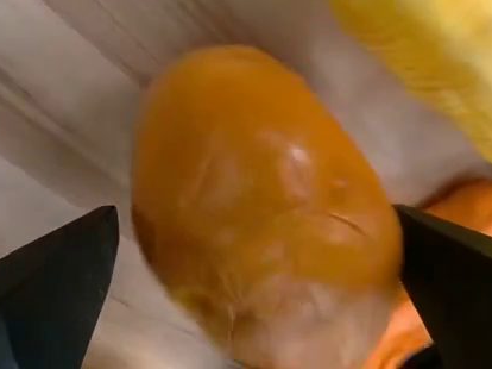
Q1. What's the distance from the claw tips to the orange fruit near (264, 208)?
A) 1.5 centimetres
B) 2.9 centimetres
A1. B

